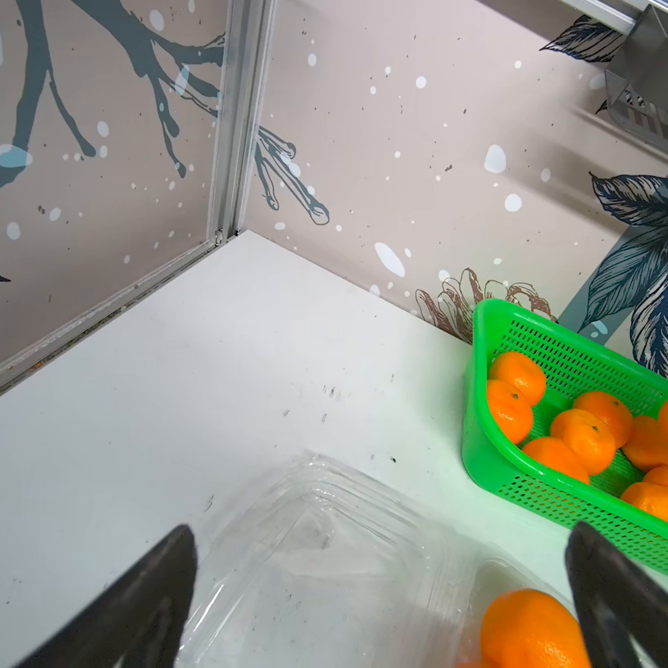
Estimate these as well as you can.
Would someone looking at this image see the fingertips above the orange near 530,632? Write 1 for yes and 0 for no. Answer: 1.
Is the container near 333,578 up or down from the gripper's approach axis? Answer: The gripper should go down.
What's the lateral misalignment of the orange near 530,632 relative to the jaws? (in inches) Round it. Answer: Should be 4 in to the right.
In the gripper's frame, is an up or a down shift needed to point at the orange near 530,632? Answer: Shift down.
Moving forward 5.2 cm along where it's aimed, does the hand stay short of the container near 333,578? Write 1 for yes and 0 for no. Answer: 1
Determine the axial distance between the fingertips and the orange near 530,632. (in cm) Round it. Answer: 8 cm more.
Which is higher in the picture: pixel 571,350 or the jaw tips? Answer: Pixel 571,350 is higher in the picture.
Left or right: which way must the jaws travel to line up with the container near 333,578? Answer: I'm going with left.
